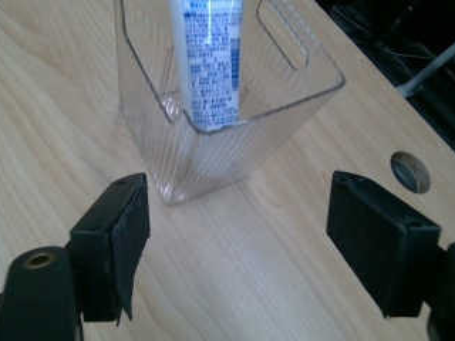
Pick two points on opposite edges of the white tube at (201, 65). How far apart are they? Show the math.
Real size ≈ 3.8 cm
Edges: (178, 65), (238, 65)
Apparent size = 238 - 178 = 60 px
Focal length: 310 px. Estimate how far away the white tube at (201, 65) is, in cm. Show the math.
Distance from the camera = focal length · real size / apparent size = 310 · 3.8 / 60 = 19.6 cm
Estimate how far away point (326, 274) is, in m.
0.237
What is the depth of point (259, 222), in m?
0.242
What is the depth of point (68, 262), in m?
0.063
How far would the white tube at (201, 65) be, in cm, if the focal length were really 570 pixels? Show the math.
Distance from the camera = focal length · real size / apparent size = 570 · 3.8 / 60 = 36.1 cm
